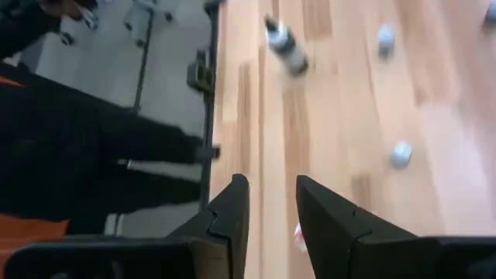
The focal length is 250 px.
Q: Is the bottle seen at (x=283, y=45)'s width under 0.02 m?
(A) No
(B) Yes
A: (A)
